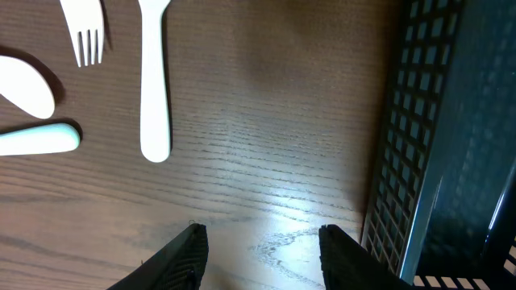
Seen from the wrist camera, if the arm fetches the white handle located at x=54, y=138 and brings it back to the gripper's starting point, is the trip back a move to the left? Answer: No.
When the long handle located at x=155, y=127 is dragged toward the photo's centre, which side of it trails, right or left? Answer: Left.
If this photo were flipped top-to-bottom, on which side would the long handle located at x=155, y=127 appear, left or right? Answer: Left.
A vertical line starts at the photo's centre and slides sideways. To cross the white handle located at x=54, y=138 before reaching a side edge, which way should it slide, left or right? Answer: Left.
